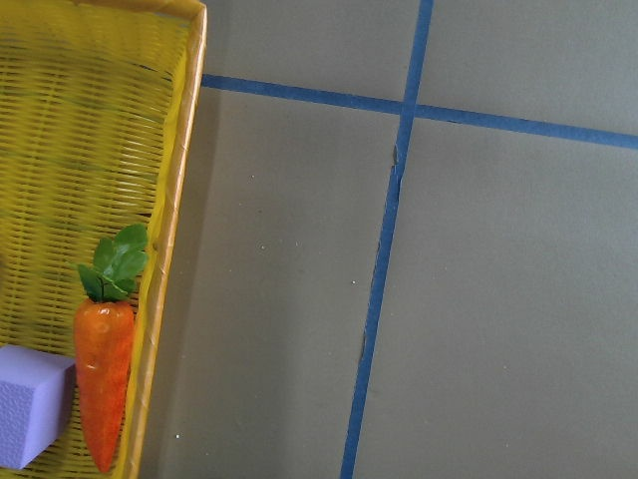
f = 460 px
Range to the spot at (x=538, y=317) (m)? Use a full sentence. In this image, the depth of the spot at (x=538, y=317) is roughly 0.359 metres.
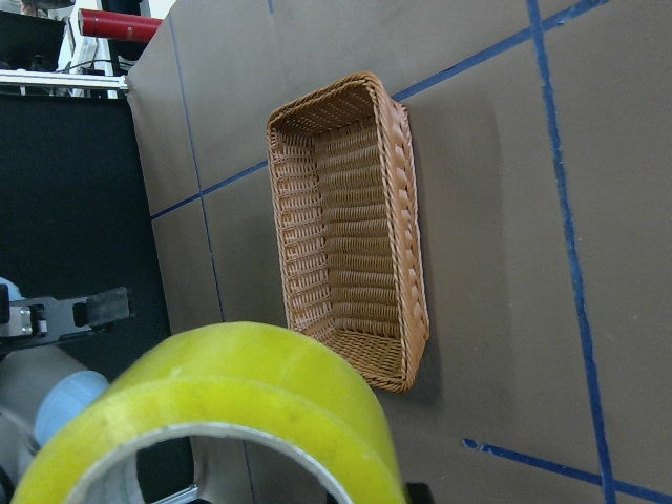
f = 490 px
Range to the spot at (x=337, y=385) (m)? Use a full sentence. In this image, the depth of the spot at (x=337, y=385) is roughly 0.142 metres.
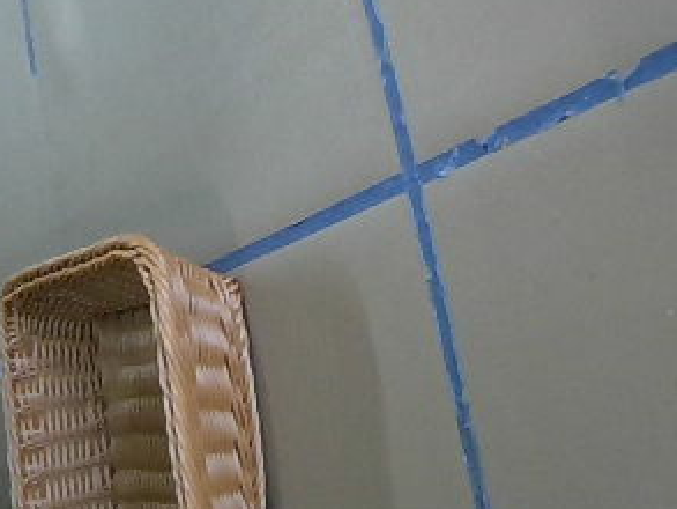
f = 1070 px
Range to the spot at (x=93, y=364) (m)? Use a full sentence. In this image, the depth of the spot at (x=93, y=364) is roughly 0.766 metres.
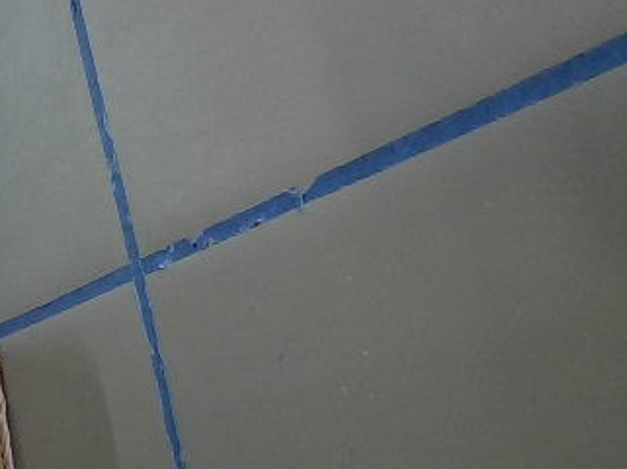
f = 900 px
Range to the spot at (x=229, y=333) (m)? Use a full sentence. In this image, the depth of the spot at (x=229, y=333) is roughly 0.455 metres.
